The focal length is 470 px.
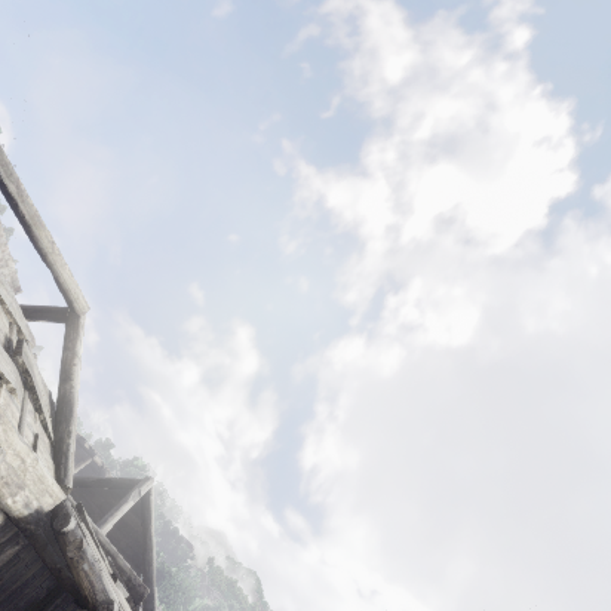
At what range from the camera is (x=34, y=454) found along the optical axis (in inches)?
353

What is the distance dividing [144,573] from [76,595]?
251 inches

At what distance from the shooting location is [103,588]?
8921 millimetres

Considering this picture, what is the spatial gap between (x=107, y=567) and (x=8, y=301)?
5637 mm

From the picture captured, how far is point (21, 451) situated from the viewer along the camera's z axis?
8.71 meters

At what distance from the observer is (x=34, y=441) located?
9.35 m

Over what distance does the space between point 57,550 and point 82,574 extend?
167 centimetres

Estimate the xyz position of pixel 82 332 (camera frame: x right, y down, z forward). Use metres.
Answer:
(-5.78, 0.65, 13.06)

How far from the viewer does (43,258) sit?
12155 millimetres

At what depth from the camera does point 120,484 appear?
1973 cm

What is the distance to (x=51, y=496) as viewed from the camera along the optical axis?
967 cm

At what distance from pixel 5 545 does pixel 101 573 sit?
1.80 m

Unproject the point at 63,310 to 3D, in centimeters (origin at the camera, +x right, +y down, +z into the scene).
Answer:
(-645, 7, 1342)

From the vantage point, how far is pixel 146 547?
58.9 ft

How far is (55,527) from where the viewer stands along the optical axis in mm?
9478

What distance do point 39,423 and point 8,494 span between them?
1.51m

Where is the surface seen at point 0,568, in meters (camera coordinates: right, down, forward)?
(-5.50, 4.76, 9.48)

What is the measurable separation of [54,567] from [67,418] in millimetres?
2923
